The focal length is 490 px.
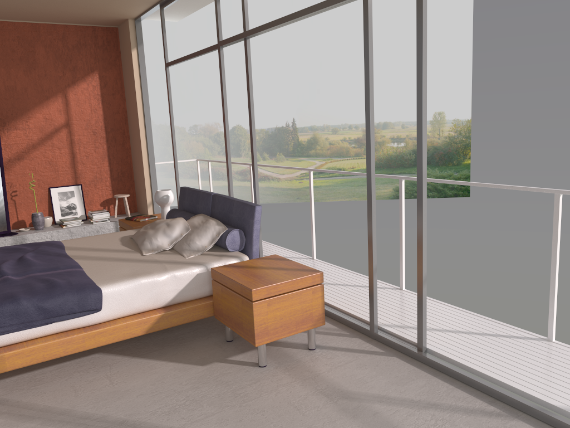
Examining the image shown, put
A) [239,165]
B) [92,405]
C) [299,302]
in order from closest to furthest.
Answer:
[92,405] → [299,302] → [239,165]

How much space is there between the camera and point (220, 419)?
2.71 m

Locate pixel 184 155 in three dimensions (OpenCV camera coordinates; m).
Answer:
(-5.04, -2.92, 24.75)

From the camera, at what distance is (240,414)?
275 centimetres

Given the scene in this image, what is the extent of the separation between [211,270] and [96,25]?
215 inches

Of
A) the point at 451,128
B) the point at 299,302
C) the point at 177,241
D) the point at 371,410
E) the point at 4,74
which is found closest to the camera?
the point at 371,410

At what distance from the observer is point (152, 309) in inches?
139

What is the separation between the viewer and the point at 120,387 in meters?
3.11

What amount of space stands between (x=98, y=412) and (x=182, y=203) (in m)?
2.75

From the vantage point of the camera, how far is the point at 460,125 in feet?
75.1

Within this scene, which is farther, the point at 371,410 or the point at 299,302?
the point at 299,302

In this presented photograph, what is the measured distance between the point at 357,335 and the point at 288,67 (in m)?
21.2

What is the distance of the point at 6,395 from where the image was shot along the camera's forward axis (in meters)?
3.08

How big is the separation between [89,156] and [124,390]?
531 cm

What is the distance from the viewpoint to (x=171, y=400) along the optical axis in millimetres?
2923

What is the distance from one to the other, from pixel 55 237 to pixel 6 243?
61 cm

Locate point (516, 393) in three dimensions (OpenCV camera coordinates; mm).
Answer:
(1283, 993, 2739)

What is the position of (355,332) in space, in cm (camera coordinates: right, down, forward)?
(54, 90, 372)

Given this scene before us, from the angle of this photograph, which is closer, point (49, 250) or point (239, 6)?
point (49, 250)

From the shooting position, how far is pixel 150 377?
3220 mm

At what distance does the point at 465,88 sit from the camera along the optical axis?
889 inches

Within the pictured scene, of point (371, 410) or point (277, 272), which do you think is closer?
point (371, 410)

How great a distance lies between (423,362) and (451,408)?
0.50 m
